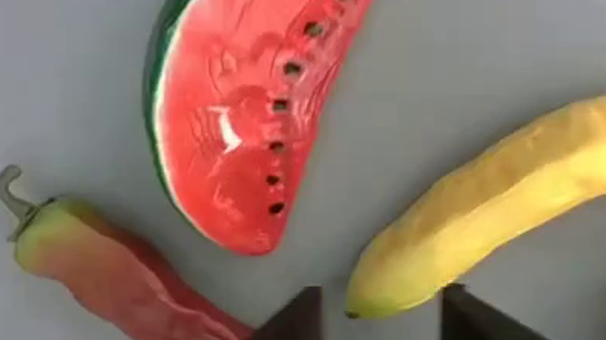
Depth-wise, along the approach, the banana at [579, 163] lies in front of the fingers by 7.8 centimetres.
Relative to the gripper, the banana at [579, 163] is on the right.
